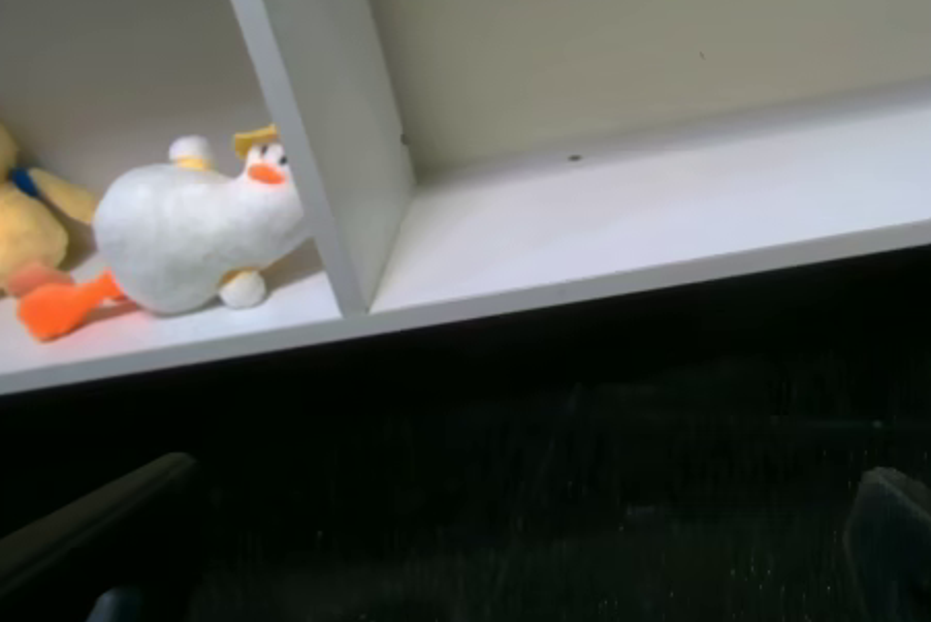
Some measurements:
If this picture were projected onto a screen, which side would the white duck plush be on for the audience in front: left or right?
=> Left
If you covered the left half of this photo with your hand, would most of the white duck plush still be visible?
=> No
